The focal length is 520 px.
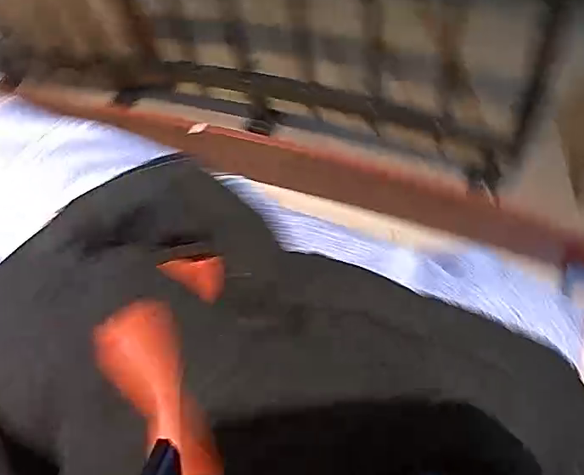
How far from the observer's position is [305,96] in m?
1.028

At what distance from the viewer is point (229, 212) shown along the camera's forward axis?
311mm

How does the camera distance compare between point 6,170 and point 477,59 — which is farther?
point 477,59

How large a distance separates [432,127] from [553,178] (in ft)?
0.817

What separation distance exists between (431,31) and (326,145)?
401 millimetres

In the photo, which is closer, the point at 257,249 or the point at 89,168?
the point at 257,249

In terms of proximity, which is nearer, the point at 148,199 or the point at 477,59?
the point at 148,199

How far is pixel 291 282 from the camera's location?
0.282 meters

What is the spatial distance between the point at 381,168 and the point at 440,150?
0.121 meters

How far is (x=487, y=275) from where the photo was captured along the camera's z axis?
0.329 m

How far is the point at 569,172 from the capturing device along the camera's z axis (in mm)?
897

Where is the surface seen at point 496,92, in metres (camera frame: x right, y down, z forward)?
(0.423, -0.315, 1.006)

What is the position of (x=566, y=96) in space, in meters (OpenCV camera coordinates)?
(0.578, -0.321, 0.977)

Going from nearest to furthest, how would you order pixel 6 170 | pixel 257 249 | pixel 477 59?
pixel 257 249
pixel 6 170
pixel 477 59

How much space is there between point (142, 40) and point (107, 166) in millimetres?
753

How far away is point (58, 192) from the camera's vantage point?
1.290 ft

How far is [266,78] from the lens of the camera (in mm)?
1048

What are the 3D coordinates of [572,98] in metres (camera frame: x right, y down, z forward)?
(0.590, -0.316, 0.972)

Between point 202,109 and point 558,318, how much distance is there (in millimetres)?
974

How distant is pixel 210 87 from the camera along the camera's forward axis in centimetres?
113.1

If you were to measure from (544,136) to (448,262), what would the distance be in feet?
2.472

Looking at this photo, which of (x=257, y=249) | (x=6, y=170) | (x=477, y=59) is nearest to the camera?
(x=257, y=249)

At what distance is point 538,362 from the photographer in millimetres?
251
